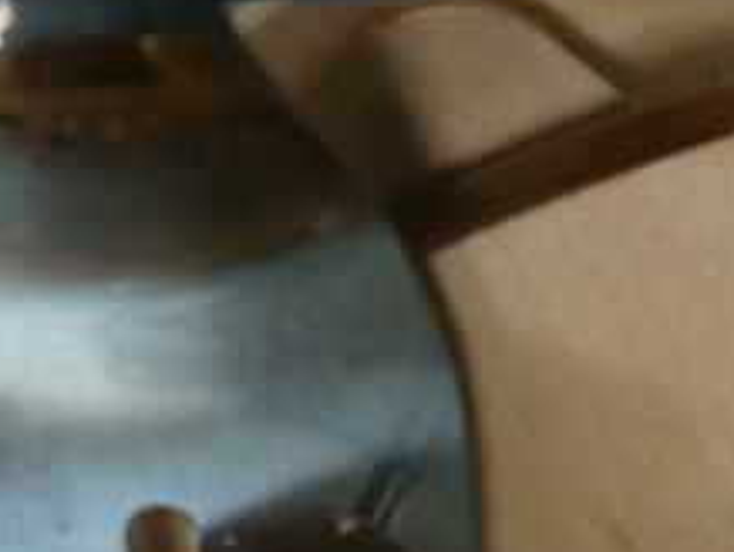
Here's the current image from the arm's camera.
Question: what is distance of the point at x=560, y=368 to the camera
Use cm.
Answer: About 8 cm

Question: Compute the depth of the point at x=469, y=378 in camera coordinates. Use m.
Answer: About 0.08 m

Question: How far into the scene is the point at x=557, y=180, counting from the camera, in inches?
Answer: About 3 in

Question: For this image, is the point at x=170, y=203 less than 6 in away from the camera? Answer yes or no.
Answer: Yes

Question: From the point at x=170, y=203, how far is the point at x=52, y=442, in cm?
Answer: About 2 cm

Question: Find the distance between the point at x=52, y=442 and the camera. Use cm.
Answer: About 8 cm

